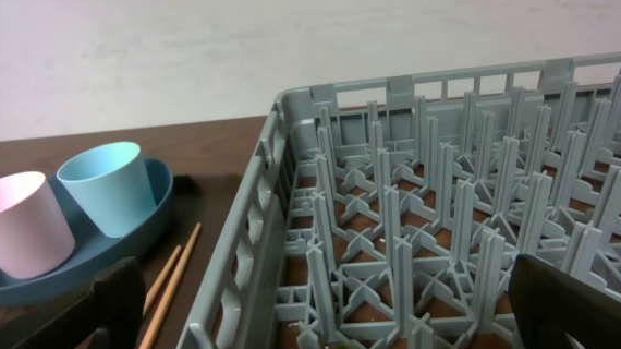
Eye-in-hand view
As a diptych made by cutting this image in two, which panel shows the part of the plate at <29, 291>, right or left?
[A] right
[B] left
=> [B]
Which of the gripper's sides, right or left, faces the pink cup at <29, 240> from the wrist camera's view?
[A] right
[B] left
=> [B]
